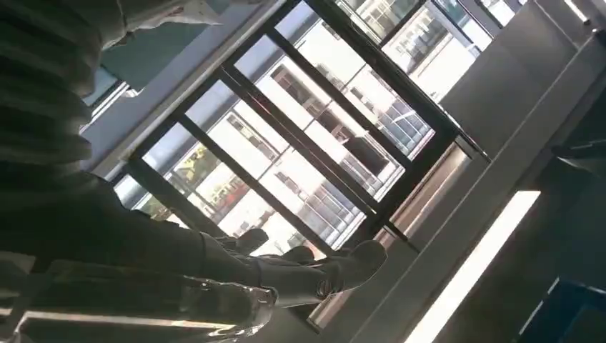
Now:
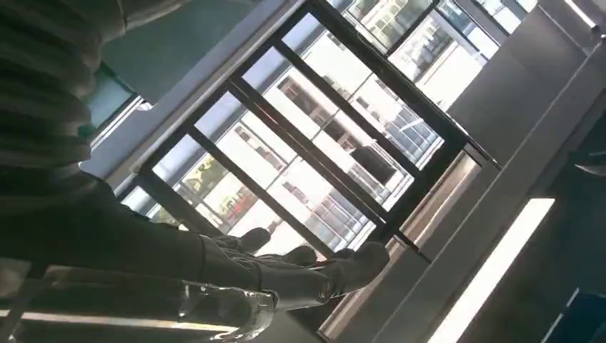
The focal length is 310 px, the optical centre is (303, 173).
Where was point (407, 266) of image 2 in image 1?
[396, 256]
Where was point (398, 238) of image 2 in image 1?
[388, 228]
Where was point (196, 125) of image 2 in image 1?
[187, 113]
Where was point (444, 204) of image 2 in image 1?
[435, 196]
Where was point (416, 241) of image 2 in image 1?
[405, 232]
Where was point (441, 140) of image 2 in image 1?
[434, 132]
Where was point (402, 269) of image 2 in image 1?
[391, 258]
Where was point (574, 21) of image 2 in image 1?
[567, 14]
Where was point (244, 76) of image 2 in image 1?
[236, 64]
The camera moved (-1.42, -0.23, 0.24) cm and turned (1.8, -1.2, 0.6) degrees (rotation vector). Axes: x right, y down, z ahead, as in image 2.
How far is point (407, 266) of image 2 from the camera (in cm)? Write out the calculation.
Same point in image 1: (396, 256)
Lens distortion: small
With the camera's turn undone = (396, 256) rotated by (-1.8, 1.2, -0.6) degrees = (405, 266)
Shift in x = 405 - 407 = -2 px, too small to triangulate
Estimated depth: about 294.0 cm
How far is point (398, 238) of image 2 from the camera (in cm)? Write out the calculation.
Same point in image 1: (388, 228)
Lens distortion: small
With the camera's turn undone = (388, 228) rotated by (-1.8, 1.2, -0.6) degrees = (396, 238)
Shift in x = 396 - 398 = -2 px, too small to triangulate
Estimated depth: about 295.1 cm
